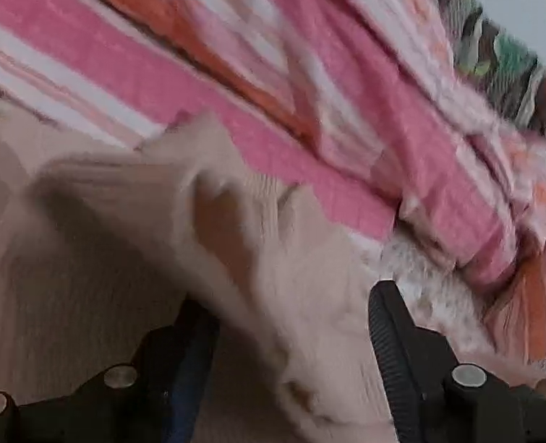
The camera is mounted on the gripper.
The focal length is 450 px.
Input: Verify: the spot at (x=191, y=146) has smaller depth from the camera than the spot at (x=470, y=386). Answer yes or no.
Output: no
Input: Depth reading at the spot at (x=103, y=418)? Answer in a sentence.
Output: The spot at (x=103, y=418) lies at roughly 6.9 centimetres from the camera.
Input: How far into the scene is the spot at (x=35, y=99), counting from the camera? Answer in a sentence.
Output: The camera is separated from the spot at (x=35, y=99) by 19.8 centimetres.
Input: Ranking the spot at (x=194, y=57) and the spot at (x=139, y=118) by distance from the camera, which comes out farther? Answer in a sentence.
Output: Between the spot at (x=139, y=118) and the spot at (x=194, y=57), the one that lies farther from the camera is the spot at (x=194, y=57).
Input: What is the true 3D distance from the spot at (x=139, y=118) to the spot at (x=176, y=431)? Answer in a sentence.
Output: Measured in 3D, the distance from the spot at (x=139, y=118) to the spot at (x=176, y=431) is 20.8 centimetres.
Input: Work out how far the spot at (x=176, y=431) is from the camera's viewpoint. Answer in a sentence.
Output: The z-distance from the camera to the spot at (x=176, y=431) is 7.5 centimetres.
